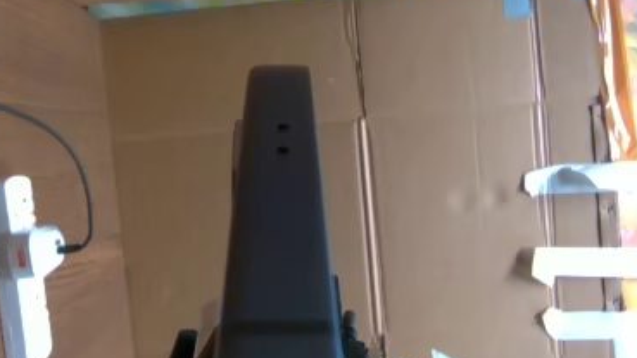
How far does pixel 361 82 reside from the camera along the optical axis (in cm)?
94.7

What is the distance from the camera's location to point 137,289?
0.971 meters

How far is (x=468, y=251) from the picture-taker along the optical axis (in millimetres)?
974

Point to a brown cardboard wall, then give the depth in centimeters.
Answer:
(454, 189), 96.4 centimeters

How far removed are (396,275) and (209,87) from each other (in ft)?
1.483

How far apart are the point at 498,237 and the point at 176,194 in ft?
1.811

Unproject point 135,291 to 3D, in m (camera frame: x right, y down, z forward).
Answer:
(-0.321, 0.196, 0.971)

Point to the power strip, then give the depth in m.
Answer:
[19, 282], 0.569 m

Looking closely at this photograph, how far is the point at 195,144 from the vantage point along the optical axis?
954mm

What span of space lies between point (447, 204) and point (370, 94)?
8.98 inches

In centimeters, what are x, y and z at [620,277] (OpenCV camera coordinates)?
(50.8, 16.5, 98.1)

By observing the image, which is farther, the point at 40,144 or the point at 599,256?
the point at 599,256

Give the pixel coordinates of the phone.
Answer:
(280,241)

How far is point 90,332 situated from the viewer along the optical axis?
2.619 feet

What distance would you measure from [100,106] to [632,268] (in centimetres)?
93.6

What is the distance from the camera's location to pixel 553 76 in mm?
948

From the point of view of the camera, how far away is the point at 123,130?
3.123 ft

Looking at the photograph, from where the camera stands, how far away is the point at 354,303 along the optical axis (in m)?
0.979
